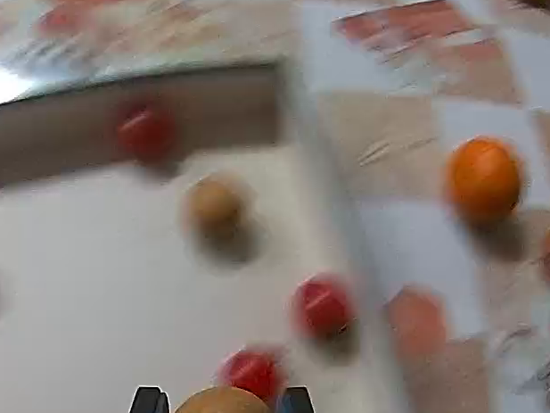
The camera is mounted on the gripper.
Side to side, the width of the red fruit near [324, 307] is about 0.02 metres.
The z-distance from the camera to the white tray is 0.21 metres.
